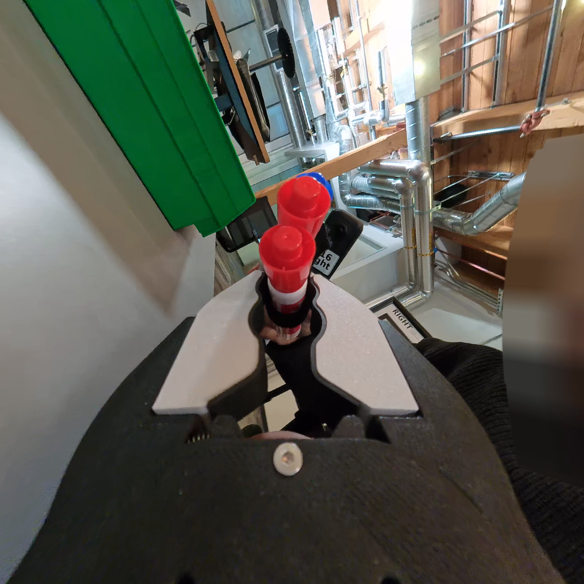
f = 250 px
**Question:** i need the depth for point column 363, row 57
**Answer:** about 3.161m

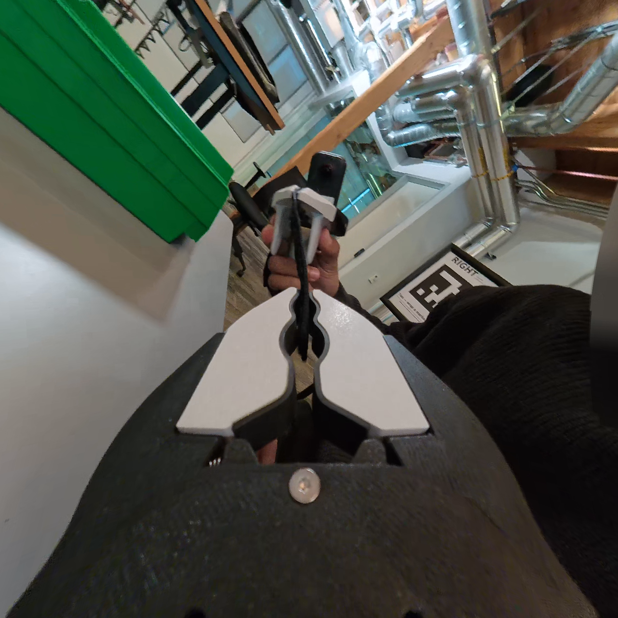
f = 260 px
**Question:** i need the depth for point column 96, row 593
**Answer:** about 0.038m

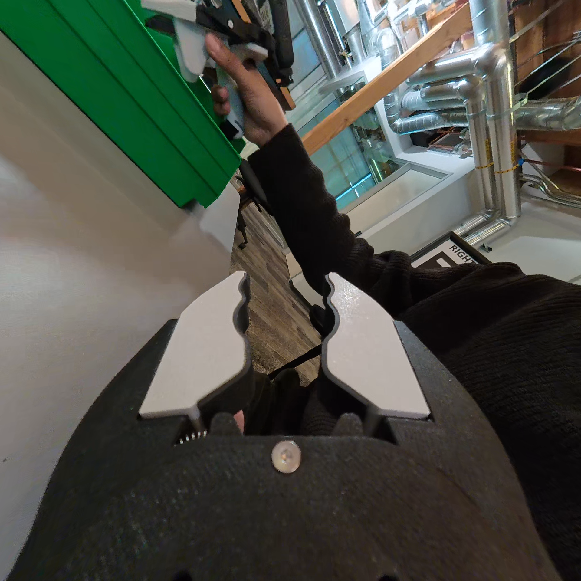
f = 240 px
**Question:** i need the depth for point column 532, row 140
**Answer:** about 2.409m

